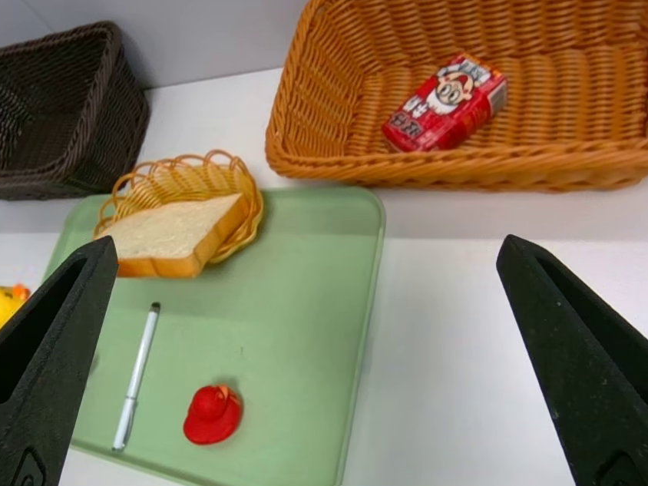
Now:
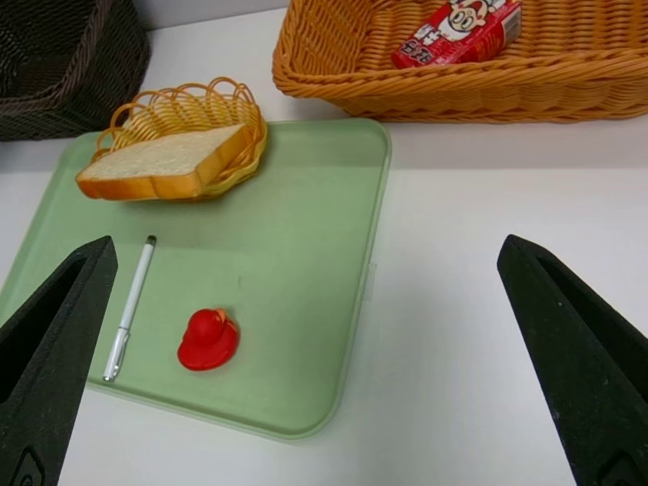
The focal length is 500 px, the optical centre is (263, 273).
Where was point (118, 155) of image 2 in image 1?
[120, 227]
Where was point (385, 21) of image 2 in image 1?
[375, 85]
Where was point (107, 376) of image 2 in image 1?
[115, 447]
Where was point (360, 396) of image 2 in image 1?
[362, 472]
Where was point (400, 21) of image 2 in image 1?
[390, 87]
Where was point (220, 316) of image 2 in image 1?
[223, 393]
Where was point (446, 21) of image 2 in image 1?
[434, 94]
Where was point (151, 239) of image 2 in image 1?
[155, 307]
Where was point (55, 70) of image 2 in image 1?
[58, 129]
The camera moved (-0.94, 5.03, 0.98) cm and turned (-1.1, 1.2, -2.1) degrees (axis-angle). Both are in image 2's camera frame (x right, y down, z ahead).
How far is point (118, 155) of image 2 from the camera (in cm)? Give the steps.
Match in image 1: (120, 227)
Lens distortion: small
Without the rotation = (120, 227) rotated by (1.1, -1.2, 2.1) degrees = (110, 212)
Parallax in y = 212 - 155 = 57 px
Pixels from centre = 212 - 273 = -61 px
Depth = (focal length * move down - pixels from centre * move ahead) / parallax = (500 * 5.03 - (-61) * 0.98) / 57 = (2515 - (-59.78)) / 57 = 2574.78 / 57 = 45.2 cm
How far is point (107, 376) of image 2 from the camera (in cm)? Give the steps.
Match in image 1: (115, 447)
Lens distortion: small
Without the rotation = (115, 447) rotated by (1.1, -1.2, 2.1) degrees = (98, 432)
Parallax in y = 432 - 376 = 56 px
Pixels from centre = 432 - 273 = 159 px
Depth = (focal length * move down - pixels from centre * move ahead) / parallax = (500 * 5.03 - 159 * 0.98) / 56 = (2515 - 155.82) / 56 = 2359.18 / 56 = 42.1 cm
